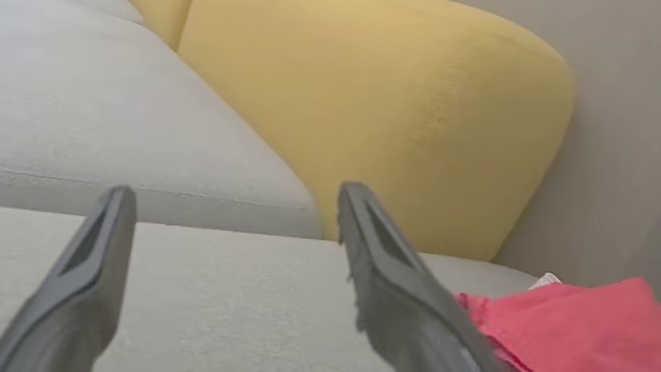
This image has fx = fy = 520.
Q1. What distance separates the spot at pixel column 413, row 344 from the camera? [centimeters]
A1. approx. 7.8 centimeters

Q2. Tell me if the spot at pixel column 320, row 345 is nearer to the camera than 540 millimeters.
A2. yes

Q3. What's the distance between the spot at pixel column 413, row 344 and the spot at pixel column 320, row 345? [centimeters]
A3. approx. 32.9 centimeters

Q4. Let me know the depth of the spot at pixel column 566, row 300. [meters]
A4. approx. 0.488 meters

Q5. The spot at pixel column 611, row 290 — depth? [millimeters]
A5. approx. 502 millimeters

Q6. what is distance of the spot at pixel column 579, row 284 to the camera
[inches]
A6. approx. 32.9 inches

